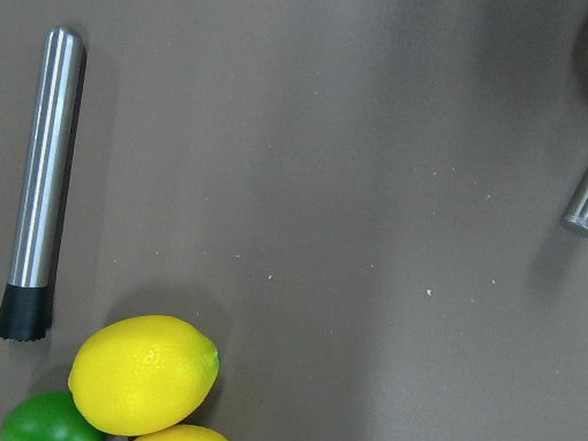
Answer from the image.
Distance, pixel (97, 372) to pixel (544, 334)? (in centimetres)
25.6 cm or so.

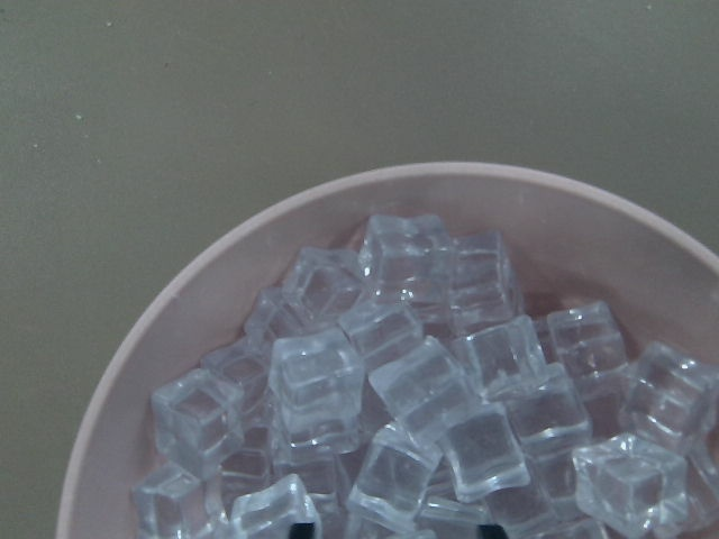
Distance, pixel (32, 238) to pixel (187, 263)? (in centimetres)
7.7 cm or so.

